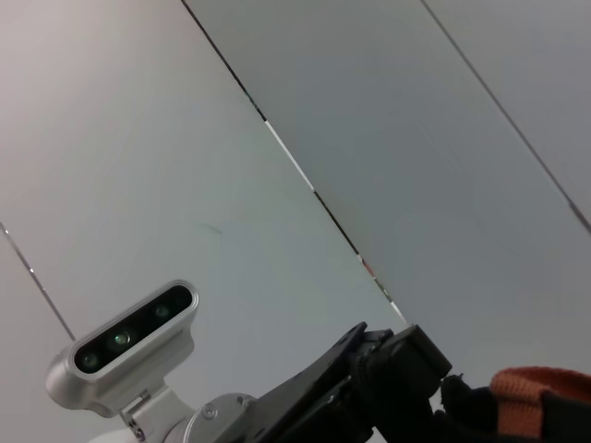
Which of the point at [113, 214] or the point at [566, 92] is the shorter distance from the camera? Reply in plain English.
Answer: It looks like the point at [566, 92] is nearer.
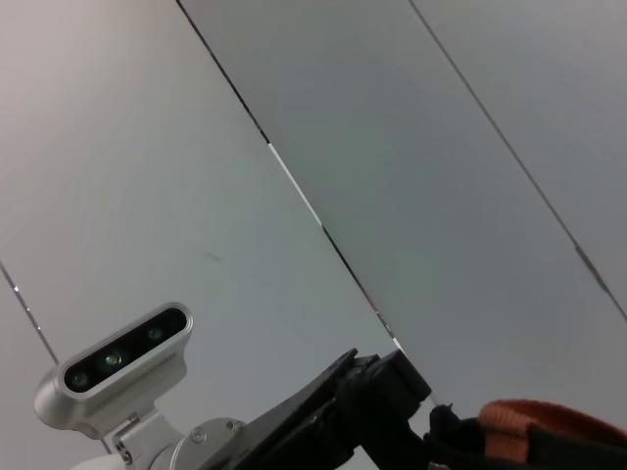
Which of the point at [301, 229] or the pale panelled wall seen at [410, 147] is the shorter distance from the camera? Reply in plain English.
Answer: It looks like the pale panelled wall seen at [410, 147] is nearer.
